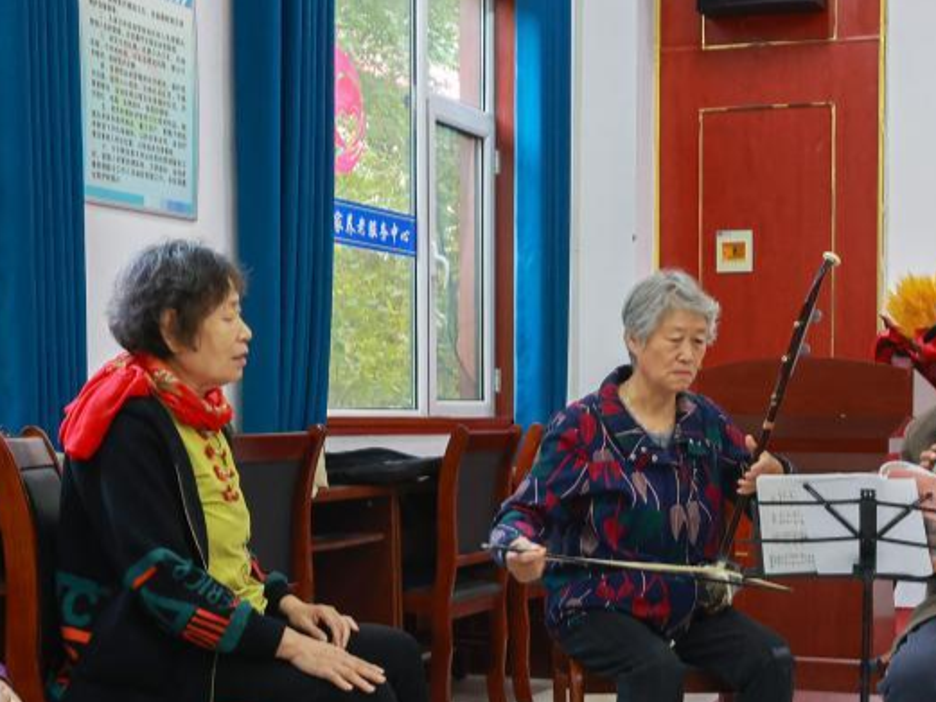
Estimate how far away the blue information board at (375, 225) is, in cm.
530.1
